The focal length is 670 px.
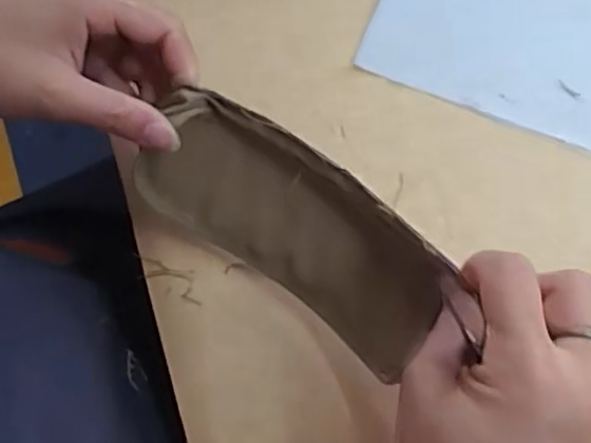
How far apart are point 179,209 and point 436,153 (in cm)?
14.7

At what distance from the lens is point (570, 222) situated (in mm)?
361

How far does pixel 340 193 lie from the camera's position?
1.013ft

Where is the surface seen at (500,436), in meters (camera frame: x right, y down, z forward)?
(0.070, 0.074, 0.230)

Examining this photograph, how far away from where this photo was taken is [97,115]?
301mm

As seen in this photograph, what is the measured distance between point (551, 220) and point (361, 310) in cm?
12.2

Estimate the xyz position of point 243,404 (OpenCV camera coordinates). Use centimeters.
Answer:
(-2.7, 9.4, 34.3)

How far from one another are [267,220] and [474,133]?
0.137 meters

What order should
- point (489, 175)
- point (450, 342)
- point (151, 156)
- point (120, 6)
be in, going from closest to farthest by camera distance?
1. point (450, 342)
2. point (120, 6)
3. point (151, 156)
4. point (489, 175)

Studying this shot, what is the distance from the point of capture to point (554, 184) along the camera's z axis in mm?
369

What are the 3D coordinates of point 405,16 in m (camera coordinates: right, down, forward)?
(0.066, -0.122, 0.397)

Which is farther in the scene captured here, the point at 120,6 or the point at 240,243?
the point at 240,243

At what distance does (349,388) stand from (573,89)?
21.7 cm

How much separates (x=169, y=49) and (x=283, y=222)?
0.323 ft

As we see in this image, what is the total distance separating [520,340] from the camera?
23.7cm

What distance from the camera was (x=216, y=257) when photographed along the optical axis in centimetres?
36.3

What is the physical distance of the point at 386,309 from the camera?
1.024 ft

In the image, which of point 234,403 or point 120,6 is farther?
point 234,403

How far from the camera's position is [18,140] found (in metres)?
1.131

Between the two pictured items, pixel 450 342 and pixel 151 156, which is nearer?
pixel 450 342

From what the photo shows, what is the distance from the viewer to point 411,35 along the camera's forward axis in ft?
1.291

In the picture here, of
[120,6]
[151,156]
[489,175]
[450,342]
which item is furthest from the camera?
[489,175]

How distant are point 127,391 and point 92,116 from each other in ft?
0.469
